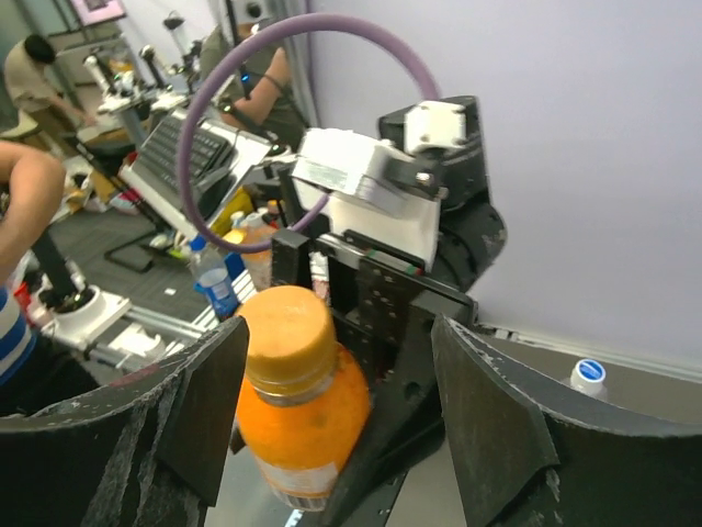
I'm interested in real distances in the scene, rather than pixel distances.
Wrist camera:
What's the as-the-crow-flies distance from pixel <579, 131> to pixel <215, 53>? 1.238 m.
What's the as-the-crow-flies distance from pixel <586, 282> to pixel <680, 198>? 0.199 m.
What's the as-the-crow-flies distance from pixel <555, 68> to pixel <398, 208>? 0.502 m.
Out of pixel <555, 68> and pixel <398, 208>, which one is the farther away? Pixel <555, 68>.
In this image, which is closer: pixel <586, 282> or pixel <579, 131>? Pixel <579, 131>.
